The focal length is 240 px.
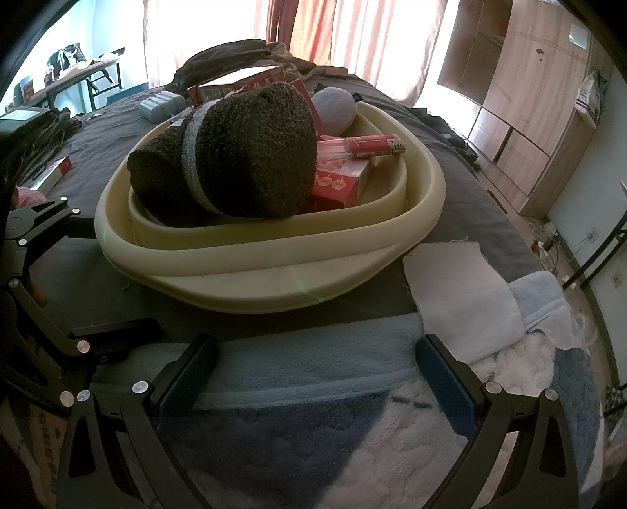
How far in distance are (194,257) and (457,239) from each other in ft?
0.543

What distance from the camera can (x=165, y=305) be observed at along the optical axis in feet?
0.361

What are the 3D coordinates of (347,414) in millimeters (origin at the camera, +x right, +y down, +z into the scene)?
(13, 61, 86)

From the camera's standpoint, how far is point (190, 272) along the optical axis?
0.084 meters

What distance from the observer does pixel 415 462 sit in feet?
0.233

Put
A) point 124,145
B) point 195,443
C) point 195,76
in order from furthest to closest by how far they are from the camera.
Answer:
point 195,76
point 124,145
point 195,443

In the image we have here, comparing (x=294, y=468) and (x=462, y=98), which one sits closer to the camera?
(x=294, y=468)

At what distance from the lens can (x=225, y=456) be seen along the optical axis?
6.8 cm

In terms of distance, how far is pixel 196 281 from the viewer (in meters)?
0.083

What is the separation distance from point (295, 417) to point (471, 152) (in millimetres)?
1845

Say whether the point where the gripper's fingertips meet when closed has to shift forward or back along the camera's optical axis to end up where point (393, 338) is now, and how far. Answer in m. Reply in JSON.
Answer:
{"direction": "back", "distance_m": 0.022}

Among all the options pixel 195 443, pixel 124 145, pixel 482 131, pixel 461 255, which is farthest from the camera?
pixel 482 131

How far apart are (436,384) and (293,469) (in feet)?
0.216

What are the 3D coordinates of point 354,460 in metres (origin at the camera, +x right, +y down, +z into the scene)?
(0.016, 0.078, 0.074)

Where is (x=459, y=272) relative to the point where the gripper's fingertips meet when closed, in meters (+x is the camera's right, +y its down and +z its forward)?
(0.090, -0.033, 0.005)

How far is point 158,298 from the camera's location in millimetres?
112

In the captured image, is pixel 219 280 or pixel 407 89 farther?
pixel 407 89

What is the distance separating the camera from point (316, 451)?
0.076 meters

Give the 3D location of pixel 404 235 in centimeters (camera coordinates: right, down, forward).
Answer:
(3.9, -1.4, 10.0)

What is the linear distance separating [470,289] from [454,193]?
11.3cm

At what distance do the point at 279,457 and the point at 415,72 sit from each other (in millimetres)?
2213

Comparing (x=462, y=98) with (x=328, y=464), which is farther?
(x=462, y=98)

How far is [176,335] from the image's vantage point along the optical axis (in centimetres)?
10.2

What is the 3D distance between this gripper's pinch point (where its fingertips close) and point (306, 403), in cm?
4.6

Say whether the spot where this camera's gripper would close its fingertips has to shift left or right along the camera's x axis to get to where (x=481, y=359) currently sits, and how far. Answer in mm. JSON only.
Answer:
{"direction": "right", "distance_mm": 87}

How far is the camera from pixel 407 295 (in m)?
0.124

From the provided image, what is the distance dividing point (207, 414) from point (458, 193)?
9.86 inches
